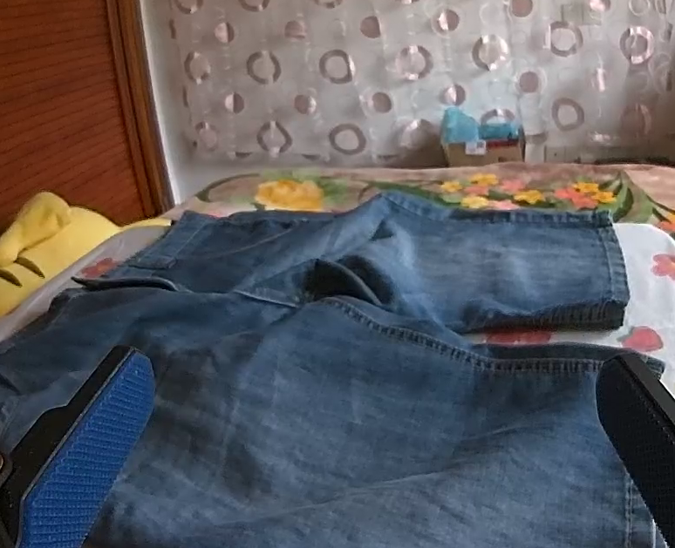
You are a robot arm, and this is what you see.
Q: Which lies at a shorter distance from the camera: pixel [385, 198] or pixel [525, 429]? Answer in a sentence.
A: The nearer one is pixel [525, 429].
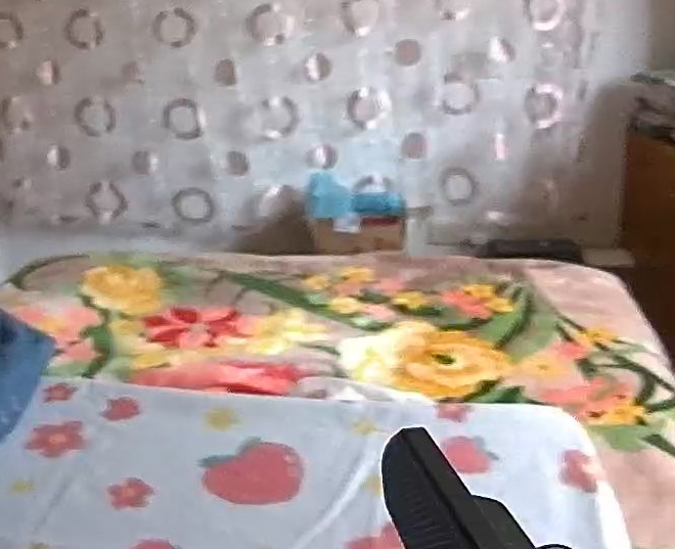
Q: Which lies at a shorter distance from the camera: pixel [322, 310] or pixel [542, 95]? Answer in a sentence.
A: The nearer one is pixel [322, 310].
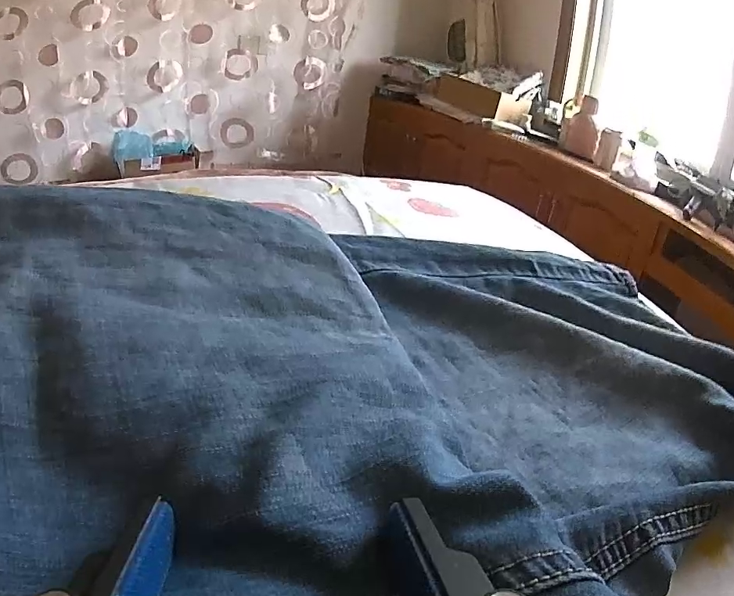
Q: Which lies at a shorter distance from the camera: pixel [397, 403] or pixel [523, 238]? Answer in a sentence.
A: The nearer one is pixel [397, 403].
